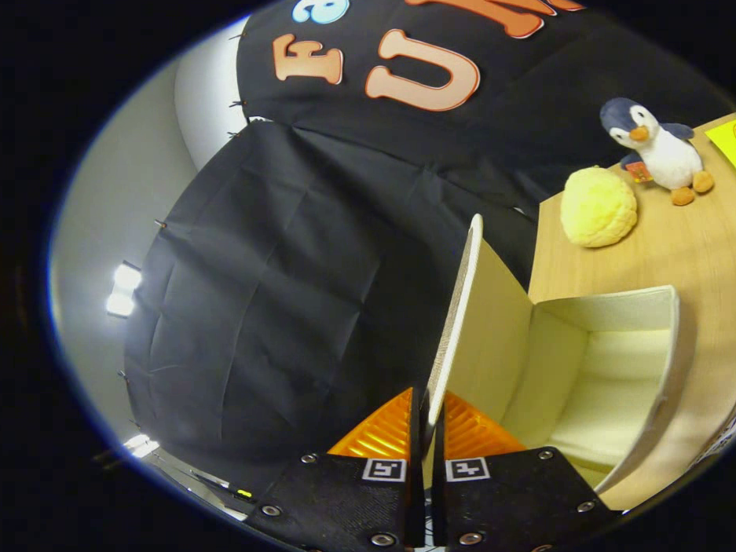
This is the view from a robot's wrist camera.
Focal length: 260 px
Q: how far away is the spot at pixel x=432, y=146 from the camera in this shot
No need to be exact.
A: That's 0.80 meters.
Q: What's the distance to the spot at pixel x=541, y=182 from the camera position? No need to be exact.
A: Looks like 0.70 meters.
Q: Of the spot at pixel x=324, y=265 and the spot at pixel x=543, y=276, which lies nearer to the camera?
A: The spot at pixel x=543, y=276, by the look of it.
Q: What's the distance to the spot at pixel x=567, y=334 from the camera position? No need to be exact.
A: About 0.27 meters.
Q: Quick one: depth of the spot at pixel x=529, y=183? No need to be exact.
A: The depth is 0.74 meters.
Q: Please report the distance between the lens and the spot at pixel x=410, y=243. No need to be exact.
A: I'd estimate 0.94 meters.
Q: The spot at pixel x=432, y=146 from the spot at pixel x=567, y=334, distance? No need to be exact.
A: Best guess: 0.82 meters.
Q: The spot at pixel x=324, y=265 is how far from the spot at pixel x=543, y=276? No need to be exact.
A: It's about 0.71 meters.
